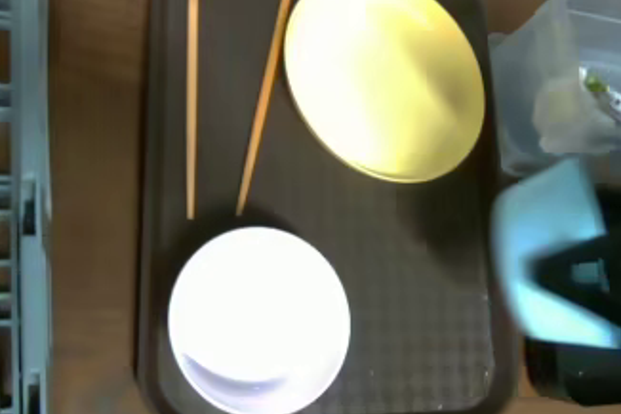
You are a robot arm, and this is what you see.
The width of the white bowl located at column 260, row 315 is 12.0 centimeters.
The white bowl located at column 260, row 315 appears at a camera distance of 43.1 centimeters.
